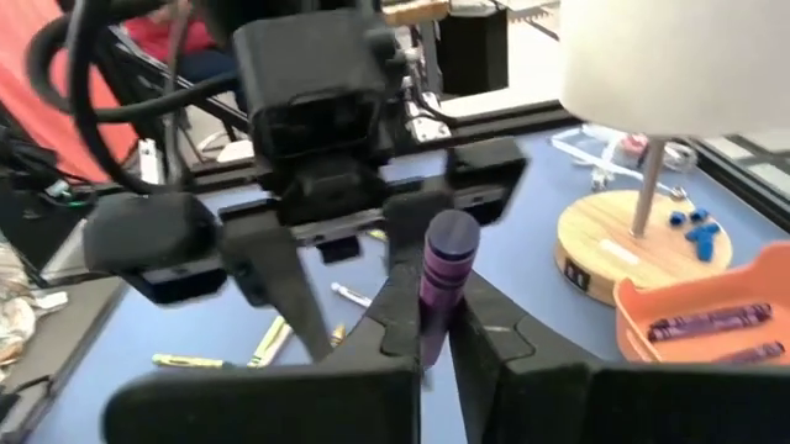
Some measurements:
### what sideways move puts the gripper in line with the orange tray at (749, 284) in inches? Tell me briefly.
About 10.7 inches to the right.

### What up/down adjustment of the end effector, in its own frame, centers it on the purple crayon at (453, 228) in inches? Tell me briefly.
Offset is 1.1 inches up.

### tcp to the orange tray at (749, 284) along the approach axis, how far
Measure in inches. Tell me briefly.
7.2 inches in the pointing direction.

